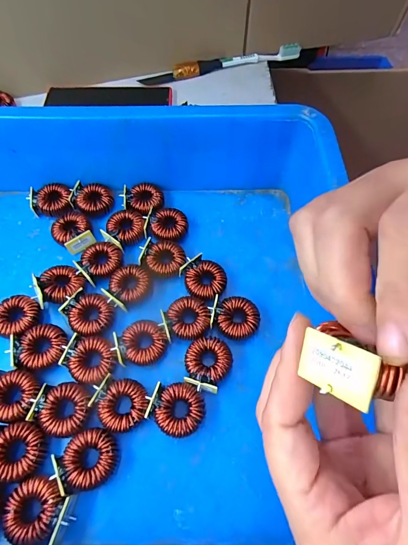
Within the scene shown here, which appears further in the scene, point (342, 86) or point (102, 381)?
point (342, 86)

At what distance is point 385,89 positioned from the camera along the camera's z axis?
2.107 ft

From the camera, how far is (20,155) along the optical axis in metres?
0.300

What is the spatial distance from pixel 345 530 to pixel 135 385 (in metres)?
0.164

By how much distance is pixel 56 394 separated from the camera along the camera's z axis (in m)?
0.230

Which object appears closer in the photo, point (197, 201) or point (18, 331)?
point (18, 331)

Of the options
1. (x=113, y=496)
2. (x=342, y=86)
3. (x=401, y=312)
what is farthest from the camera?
(x=342, y=86)

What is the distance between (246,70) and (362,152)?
0.442m

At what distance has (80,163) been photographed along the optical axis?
12.17 inches

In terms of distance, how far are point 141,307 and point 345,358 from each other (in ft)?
0.679

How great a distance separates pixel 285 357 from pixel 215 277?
0.154 metres

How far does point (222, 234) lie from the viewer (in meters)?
0.316

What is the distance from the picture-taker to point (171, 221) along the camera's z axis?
0.306 meters

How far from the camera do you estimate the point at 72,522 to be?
205 mm

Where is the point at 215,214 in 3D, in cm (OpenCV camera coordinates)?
(1.2, -6.1, 32.8)

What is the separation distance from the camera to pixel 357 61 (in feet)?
2.730

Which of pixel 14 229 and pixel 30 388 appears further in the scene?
pixel 14 229

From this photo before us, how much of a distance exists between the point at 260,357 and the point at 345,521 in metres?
0.154

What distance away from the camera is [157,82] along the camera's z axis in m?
0.438

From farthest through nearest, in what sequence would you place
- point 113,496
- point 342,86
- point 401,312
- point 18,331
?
point 342,86
point 18,331
point 113,496
point 401,312

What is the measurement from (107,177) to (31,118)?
0.081 meters

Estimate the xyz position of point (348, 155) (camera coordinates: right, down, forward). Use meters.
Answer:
(0.353, -0.287, 0.767)

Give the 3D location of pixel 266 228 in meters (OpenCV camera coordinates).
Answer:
(0.064, -0.045, 0.321)
